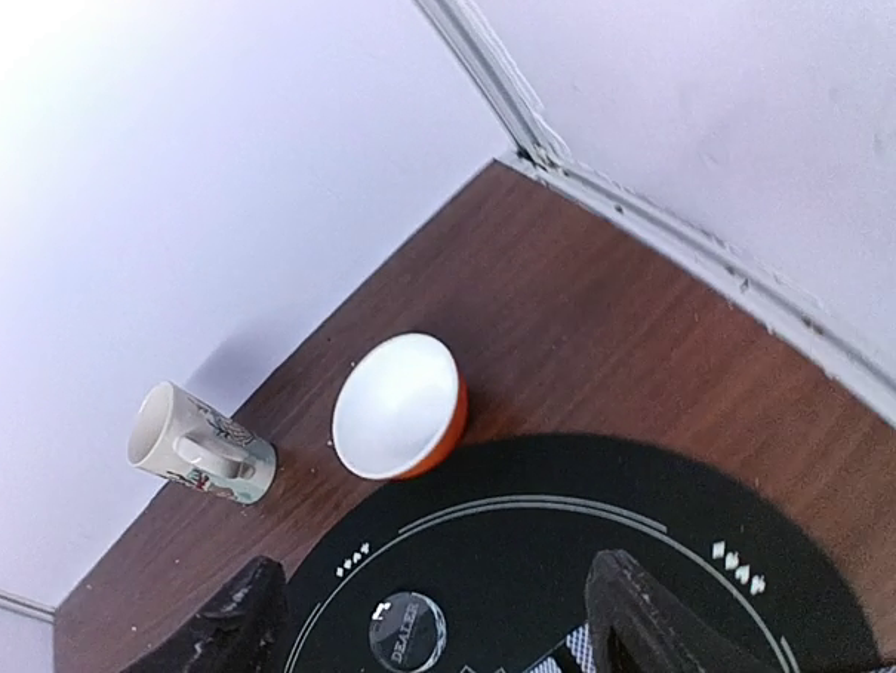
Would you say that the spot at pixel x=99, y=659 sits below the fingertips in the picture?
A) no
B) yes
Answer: B
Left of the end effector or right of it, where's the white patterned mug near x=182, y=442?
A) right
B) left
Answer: B
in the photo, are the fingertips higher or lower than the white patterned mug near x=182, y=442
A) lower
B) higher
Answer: A
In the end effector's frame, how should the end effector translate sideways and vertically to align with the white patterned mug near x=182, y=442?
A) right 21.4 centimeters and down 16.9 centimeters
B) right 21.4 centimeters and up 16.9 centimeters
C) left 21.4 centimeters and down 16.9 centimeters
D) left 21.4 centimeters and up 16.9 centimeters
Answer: C
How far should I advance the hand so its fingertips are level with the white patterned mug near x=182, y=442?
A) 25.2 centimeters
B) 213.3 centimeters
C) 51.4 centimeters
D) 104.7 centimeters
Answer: A
